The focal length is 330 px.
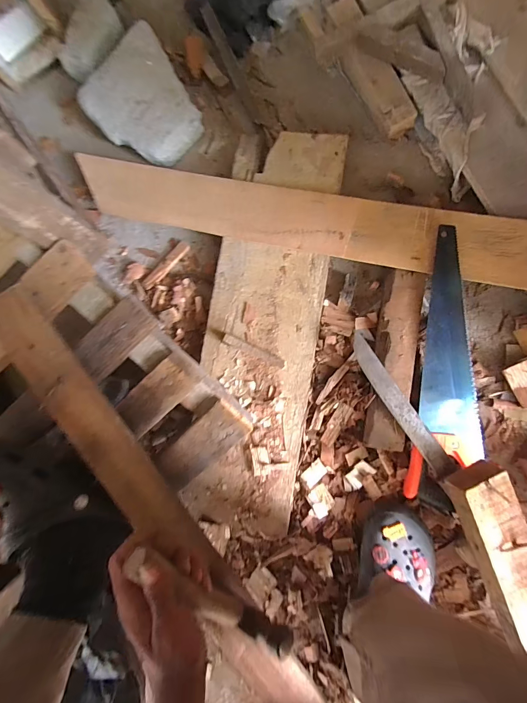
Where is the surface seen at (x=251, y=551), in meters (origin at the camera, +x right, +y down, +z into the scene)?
(-0.020, 0.335, 0.551)

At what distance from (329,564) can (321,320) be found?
15.40 inches

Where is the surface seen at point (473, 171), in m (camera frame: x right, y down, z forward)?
(0.327, -0.280, 0.511)

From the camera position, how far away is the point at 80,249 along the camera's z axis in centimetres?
47.1

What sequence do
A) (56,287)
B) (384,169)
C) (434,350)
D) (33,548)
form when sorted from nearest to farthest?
(33,548) < (56,287) < (434,350) < (384,169)

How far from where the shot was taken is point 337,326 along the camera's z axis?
0.548m

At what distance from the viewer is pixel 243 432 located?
1.547 feet

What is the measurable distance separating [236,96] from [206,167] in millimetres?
131

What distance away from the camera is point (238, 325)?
554mm

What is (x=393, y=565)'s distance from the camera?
18.44 inches

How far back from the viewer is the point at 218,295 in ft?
1.857

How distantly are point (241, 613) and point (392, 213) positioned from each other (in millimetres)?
584

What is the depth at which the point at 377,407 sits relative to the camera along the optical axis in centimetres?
50.8

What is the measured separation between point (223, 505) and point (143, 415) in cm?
20.3

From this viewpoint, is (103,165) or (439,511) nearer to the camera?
(439,511)

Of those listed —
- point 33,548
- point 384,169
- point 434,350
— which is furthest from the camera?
point 384,169

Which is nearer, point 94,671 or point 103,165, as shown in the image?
point 94,671

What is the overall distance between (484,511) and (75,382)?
0.547 metres

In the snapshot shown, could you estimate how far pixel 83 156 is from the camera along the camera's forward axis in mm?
590

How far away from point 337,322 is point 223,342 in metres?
0.193

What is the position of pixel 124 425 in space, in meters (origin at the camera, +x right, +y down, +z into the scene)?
(-0.185, 0.100, 0.439)

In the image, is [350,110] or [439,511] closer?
[439,511]

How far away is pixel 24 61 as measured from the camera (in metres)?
0.676
